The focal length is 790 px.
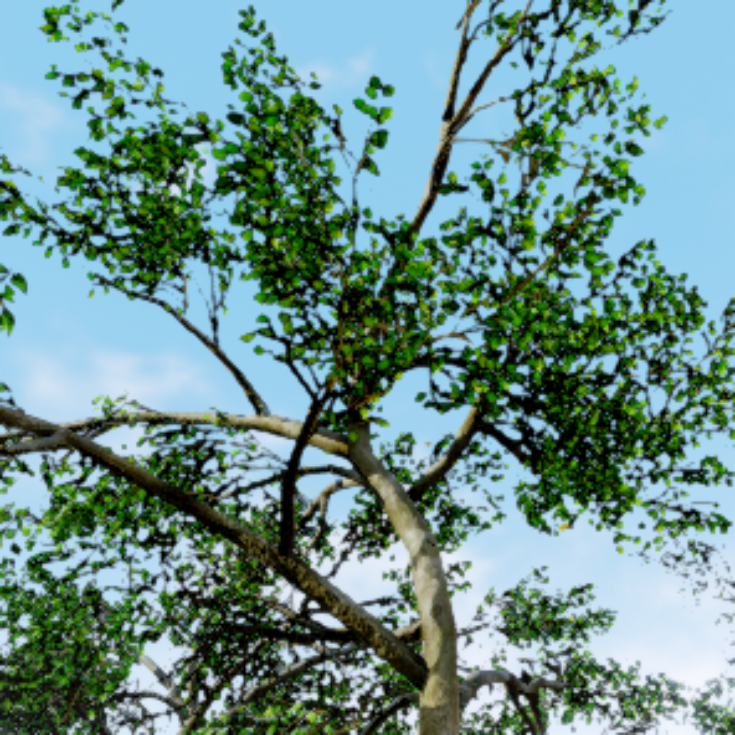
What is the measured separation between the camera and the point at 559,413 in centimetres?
1105

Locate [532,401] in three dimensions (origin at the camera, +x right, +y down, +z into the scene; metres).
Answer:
(2.39, 0.51, 10.98)

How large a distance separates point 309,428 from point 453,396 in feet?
5.23

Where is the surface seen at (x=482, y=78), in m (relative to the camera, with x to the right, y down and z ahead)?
(1.64, -3.77, 10.83)

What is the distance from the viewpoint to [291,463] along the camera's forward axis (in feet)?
28.7

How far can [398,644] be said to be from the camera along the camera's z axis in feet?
27.5

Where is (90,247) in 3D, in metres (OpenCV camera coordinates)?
(-3.58, -1.54, 12.07)

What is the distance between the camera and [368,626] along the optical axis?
8.50 m

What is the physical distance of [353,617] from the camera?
858 cm

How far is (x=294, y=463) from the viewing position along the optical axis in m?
8.74

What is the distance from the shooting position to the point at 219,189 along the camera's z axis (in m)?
7.44

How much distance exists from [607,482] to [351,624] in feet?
12.8

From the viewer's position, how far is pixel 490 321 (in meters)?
7.10

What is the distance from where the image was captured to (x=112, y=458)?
9.00m
